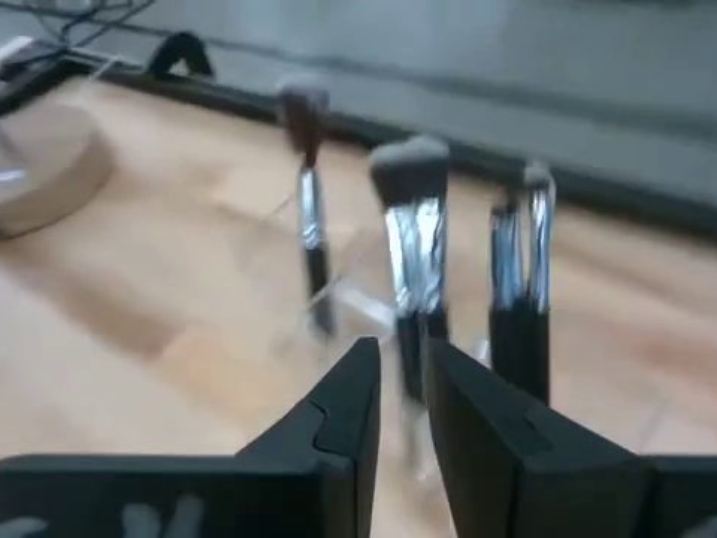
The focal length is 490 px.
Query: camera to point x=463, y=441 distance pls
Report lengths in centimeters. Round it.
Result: 8
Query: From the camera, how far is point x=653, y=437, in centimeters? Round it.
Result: 23
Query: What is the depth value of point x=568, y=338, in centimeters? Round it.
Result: 26
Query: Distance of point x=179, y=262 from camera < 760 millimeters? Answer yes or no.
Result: Yes.
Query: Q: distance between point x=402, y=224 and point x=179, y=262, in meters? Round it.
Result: 0.20
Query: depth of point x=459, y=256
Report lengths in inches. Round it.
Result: 12
